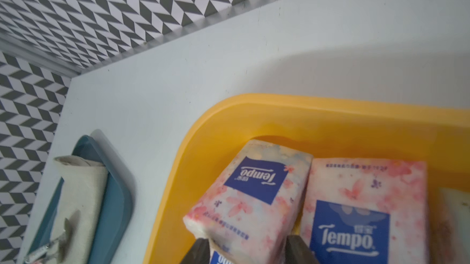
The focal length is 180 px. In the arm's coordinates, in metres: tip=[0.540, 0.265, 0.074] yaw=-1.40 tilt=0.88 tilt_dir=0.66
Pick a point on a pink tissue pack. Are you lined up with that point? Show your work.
Pink tissue pack: at (247, 203)
Spot straight below the gripper: (240, 242)
Gap right in the image ~ 0.004 m
Gap up in the image ~ 0.018 m
Image right, in the arm's axes = (cos(yaw), sin(yaw)) = (cos(-1.40), sin(-1.40)) = (0.170, -0.985)
Image up, in the arm's axes = (-sin(yaw), cos(yaw)) = (0.985, 0.170)
Move = gap right * image right + gap up * image up = 0.004 * (0.170, -0.985) + 0.018 * (0.985, 0.170) = (0.018, -0.001) m
Target = tip + move = (0.540, 0.265) + (0.018, -0.001) = (0.558, 0.264) m
Distance to move = sqrt(0.018**2 + (-0.001)**2) = 0.018 m
Lined up (within 0.02 m)? 0.018 < 0.02, so yes
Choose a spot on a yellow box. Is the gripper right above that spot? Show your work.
Yellow box: at (216, 112)
Spot straight below the gripper: (240, 242)
Gap right in the image ~ -0.007 m
Gap up in the image ~ 0.064 m
Image right, in the arm's axes = (cos(yaw), sin(yaw)) = (cos(-1.40), sin(-1.40)) = (0.170, -0.985)
Image up, in the arm's axes = (-sin(yaw), cos(yaw)) = (0.985, 0.170)
Move = gap right * image right + gap up * image up = -0.007 * (0.170, -0.985) + 0.064 * (0.985, 0.170) = (0.062, 0.018) m
Target = tip + move = (0.540, 0.265) + (0.062, 0.018) = (0.602, 0.283) m
Distance to move = sqrt(0.062**2 + 0.018**2) = 0.065 m
Lined up (within 0.02 m)? 0.065 >= 0.02, so no
